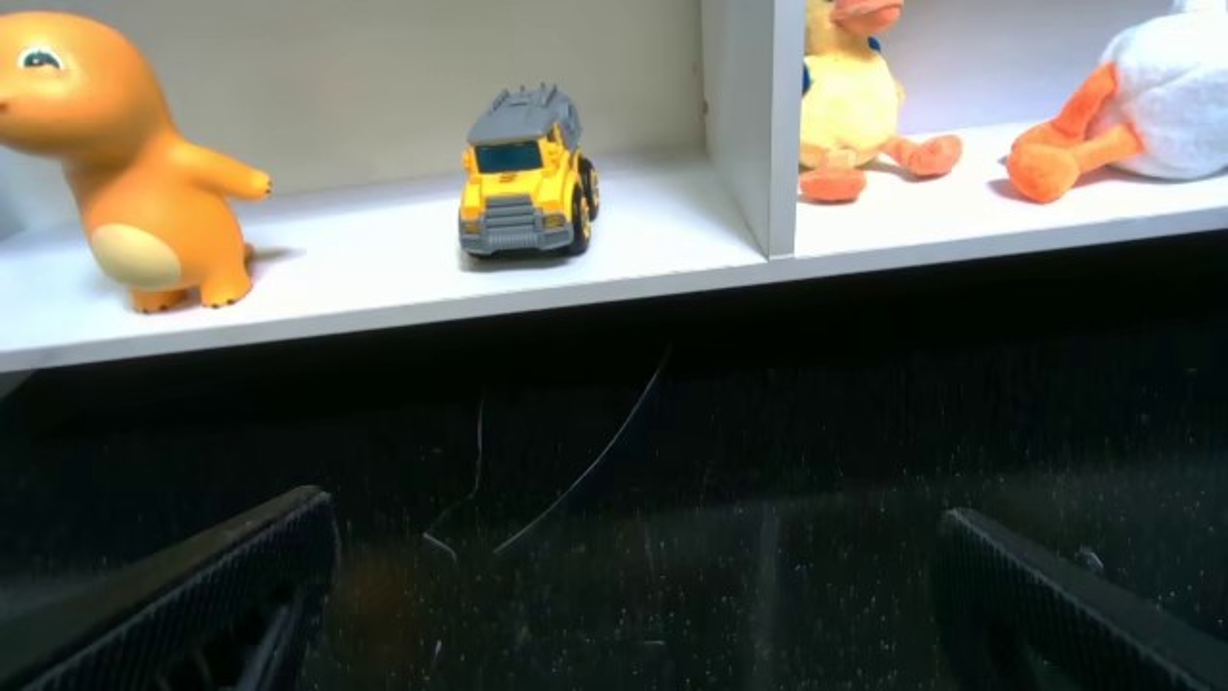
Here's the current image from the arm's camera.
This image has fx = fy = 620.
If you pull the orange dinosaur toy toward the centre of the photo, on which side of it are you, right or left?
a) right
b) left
a
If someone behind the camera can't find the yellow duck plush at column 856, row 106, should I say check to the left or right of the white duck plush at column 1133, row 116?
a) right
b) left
b
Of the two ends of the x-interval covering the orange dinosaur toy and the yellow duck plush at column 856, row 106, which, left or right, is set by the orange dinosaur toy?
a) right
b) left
b
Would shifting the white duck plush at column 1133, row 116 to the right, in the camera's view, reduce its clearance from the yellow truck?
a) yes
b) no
b
